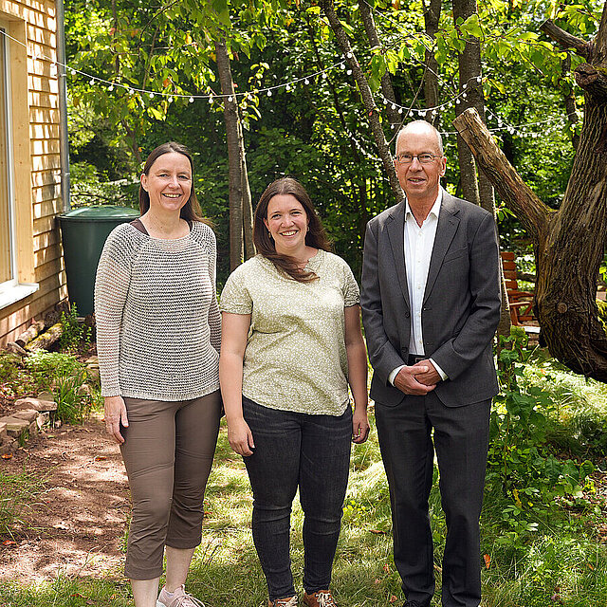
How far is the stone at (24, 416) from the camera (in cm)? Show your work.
Endpoints: (14, 412), (35, 419)
Physical span ≈ 14.3 cm
Span in the image = sqrt((35 - 14)^2 + (419 - 412)^2) = 22 px
Focal length ≈ 790 px
Depth = focal length * physical span / span in the image = 790 * 14.3 / 22 = 513.5 cm
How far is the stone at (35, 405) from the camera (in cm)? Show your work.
Endpoints: (15, 402), (57, 406)
Physical span ≈ 29.1 cm
Span in the image = sqrt((57 - 15)^2 + (406 - 402)^2) = 42 px
Depth = focal length * physical span / span in the image = 790 * 29.1 / 42 = 547.4 cm
